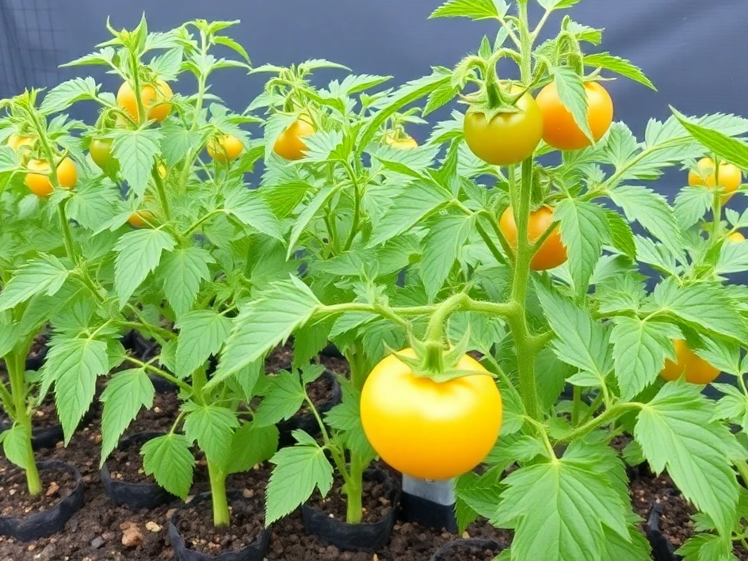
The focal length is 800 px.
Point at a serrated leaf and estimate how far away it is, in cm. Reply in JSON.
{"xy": [692, 449], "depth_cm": 45.3}
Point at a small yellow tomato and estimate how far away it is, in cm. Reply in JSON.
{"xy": [688, 366], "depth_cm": 59.0}
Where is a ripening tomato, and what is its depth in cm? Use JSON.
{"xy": [430, 418], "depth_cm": 40.4}
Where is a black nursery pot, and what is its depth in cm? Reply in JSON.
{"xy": [38, 518], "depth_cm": 82.0}
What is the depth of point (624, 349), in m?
0.49
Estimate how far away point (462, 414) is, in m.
0.41
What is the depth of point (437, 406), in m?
0.41
